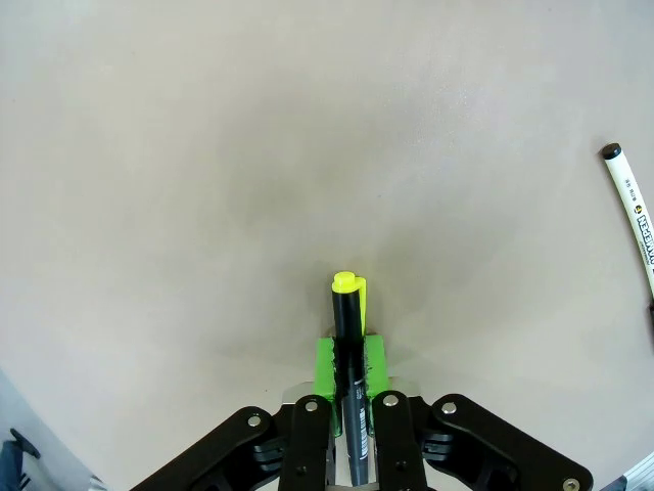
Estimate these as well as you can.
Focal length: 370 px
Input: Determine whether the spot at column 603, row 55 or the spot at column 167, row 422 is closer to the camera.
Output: The spot at column 603, row 55.
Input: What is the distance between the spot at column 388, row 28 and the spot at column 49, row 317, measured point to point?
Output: Approximately 23.2 centimeters.
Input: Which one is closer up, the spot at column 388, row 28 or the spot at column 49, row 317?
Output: The spot at column 388, row 28.
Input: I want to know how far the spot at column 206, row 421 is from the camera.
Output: Approximately 18.2 centimeters.
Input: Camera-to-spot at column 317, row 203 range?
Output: Approximately 14.4 centimeters.
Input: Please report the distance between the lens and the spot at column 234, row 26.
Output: Approximately 12.6 centimeters.
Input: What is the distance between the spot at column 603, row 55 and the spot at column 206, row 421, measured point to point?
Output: Approximately 26.9 centimeters.
